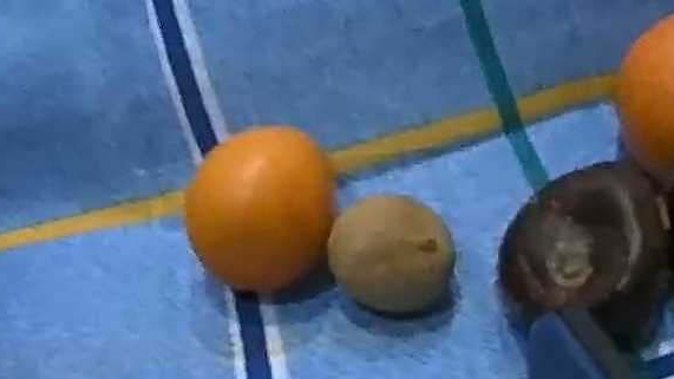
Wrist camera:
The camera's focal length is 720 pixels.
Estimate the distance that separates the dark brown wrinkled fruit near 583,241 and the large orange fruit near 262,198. They're about 6.8 cm apart.
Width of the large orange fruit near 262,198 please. Approximately 3.3 cm.
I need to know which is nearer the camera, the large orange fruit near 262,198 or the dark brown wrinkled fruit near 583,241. Should be the dark brown wrinkled fruit.
